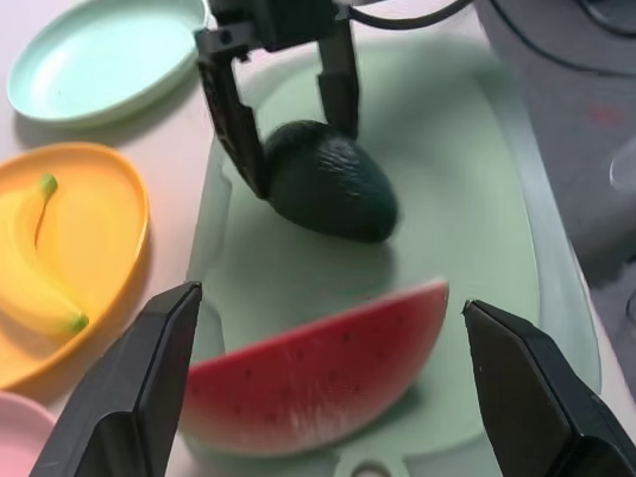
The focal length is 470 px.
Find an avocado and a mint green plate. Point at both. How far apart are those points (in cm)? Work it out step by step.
Avocado: at (329, 188), depth ≈ 25.4 cm
Mint green plate: at (445, 131), depth ≈ 30.8 cm
Offset across the image ≈ 9.4 cm
Depth offset = 30.8 - 25.4 = 5.4 cm
Straight-line distance = sqrt(offset across the image^2 + depth offset^2) = sqrt(9.4^2 + 5.4^2) = 10.8 cm
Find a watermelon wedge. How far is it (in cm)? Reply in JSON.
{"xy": [291, 393], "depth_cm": 19.3}
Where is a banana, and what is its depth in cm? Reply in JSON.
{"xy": [20, 287], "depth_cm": 29.3}
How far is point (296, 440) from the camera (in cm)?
20.7
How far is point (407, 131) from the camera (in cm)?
31.6
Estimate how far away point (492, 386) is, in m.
0.11
